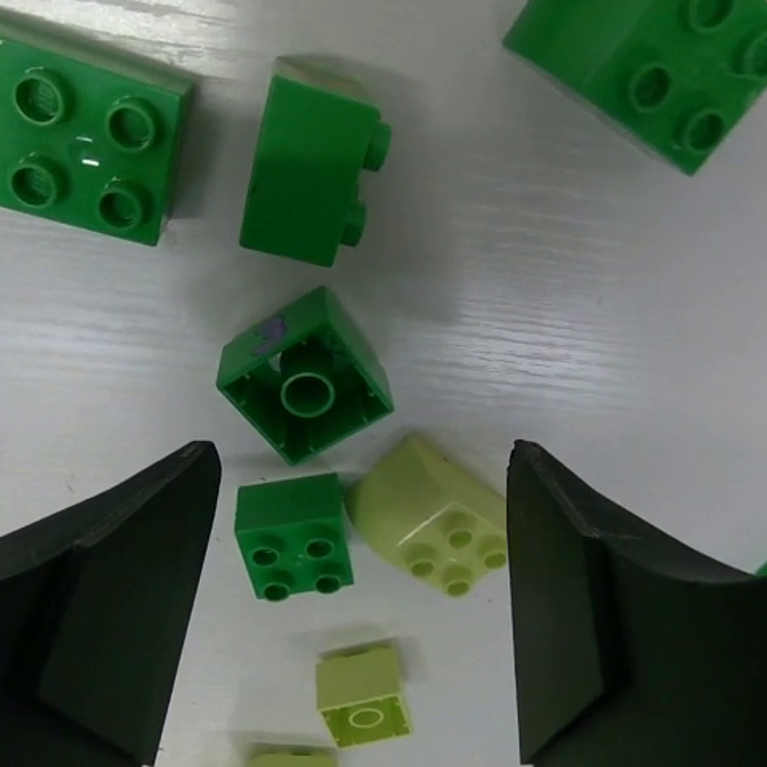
If this photo were mirrored left-to-right, would the lime brick at pixel (421, 510) then appear to the right of the dark green lego at pixel (63, 123)?
(1) yes
(2) no
Answer: 2
If you rotated the image a full 360 degrees, which side of the dark green lego at pixel (63, 123) would the lime brick at pixel (421, 510) be on, left or right?
(1) right
(2) left
Answer: 1
